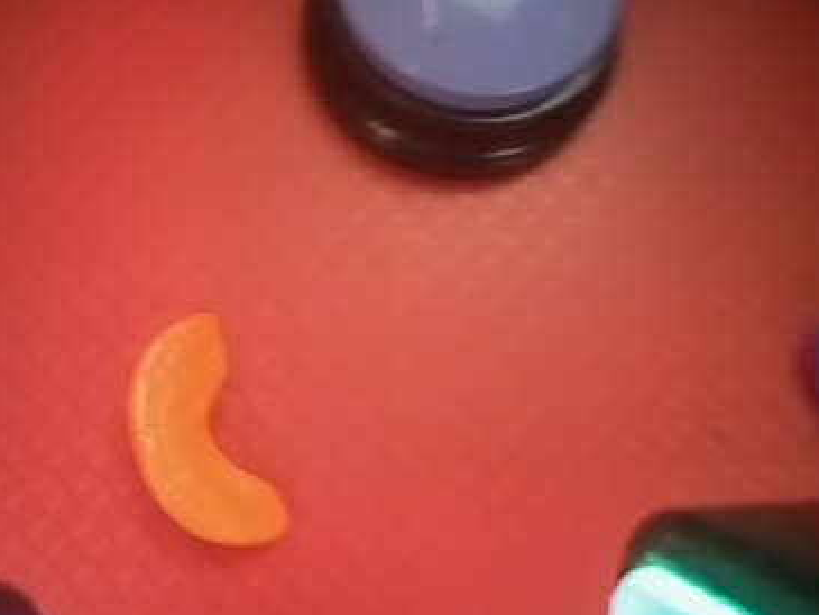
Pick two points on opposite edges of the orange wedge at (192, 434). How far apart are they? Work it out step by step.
Physical size ≈ 5.5 cm
Opposite edges: (157, 337), (233, 546)
Size in the image = √((233 − 157)² + (546 − 337)²) = 222 px
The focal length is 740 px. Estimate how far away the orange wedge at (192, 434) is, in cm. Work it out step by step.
Distance = focal length × physical size ÷ size in the image = 740 × 5.5 ÷ 222 = 18.3 cm
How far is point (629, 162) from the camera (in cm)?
21.0
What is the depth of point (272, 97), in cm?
20.9
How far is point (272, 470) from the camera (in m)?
0.195
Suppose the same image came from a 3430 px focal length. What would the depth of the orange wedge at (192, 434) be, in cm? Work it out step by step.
Distance = focal length × physical size ÷ size in the image = 3430 × 5.5 ÷ 222 = 85.0 cm
